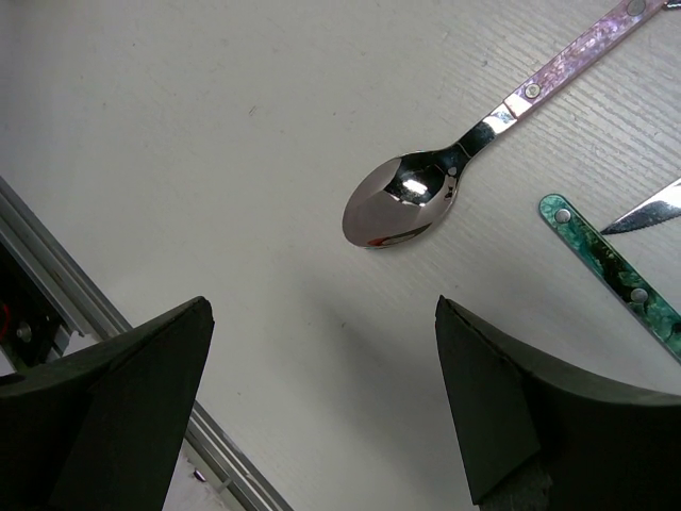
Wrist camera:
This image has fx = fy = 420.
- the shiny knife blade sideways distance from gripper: Right by 14.3 cm
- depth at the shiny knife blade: 17.6 cm
